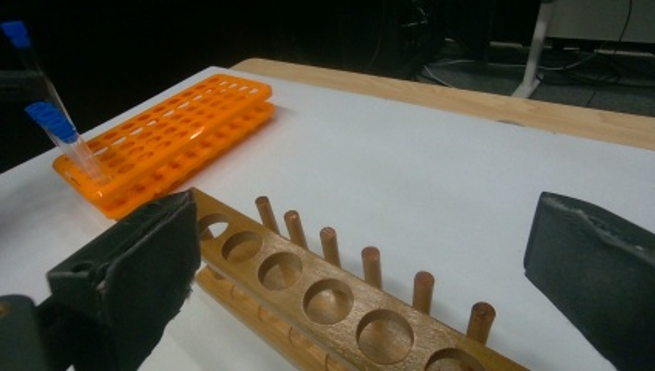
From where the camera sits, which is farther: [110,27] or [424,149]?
[110,27]

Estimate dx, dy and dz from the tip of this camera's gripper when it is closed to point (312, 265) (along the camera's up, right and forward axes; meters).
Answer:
(-0.034, -0.016, 0.057)

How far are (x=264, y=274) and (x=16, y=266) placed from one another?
31.2 centimetres

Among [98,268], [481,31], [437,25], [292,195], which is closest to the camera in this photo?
[98,268]

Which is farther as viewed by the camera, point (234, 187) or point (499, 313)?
point (234, 187)

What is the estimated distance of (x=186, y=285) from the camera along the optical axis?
0.08 meters

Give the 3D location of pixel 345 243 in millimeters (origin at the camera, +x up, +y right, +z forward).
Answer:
(-49, 15, 284)

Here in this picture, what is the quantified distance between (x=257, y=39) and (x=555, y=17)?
1277mm

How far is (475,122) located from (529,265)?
0.34 m

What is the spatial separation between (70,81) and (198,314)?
3.182ft

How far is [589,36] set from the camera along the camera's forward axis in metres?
1.34

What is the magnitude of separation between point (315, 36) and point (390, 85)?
123.4 centimetres

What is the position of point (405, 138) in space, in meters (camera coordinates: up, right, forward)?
(0.053, 0.089, 0.383)

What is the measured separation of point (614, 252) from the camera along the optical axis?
6.2 centimetres

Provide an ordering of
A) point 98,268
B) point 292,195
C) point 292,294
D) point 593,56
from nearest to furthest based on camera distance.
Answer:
point 98,268
point 292,294
point 292,195
point 593,56

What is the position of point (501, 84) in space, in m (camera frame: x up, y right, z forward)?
(0.509, 0.879, 1.684)

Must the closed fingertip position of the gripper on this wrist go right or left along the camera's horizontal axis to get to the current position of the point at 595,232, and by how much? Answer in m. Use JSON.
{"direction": "right", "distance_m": 0.044}

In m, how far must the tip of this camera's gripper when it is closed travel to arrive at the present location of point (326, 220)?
0.20

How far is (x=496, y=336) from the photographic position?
0.687ft

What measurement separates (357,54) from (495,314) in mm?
1630

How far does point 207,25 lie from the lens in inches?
50.69

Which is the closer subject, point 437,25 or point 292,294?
point 292,294

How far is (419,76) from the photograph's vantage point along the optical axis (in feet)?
6.18

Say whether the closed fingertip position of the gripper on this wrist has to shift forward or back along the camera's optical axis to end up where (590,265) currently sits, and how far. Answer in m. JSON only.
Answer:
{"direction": "back", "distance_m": 0.045}

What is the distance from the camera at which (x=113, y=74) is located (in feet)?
3.31

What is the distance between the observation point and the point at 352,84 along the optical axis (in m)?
0.55

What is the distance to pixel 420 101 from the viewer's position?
47.7 centimetres
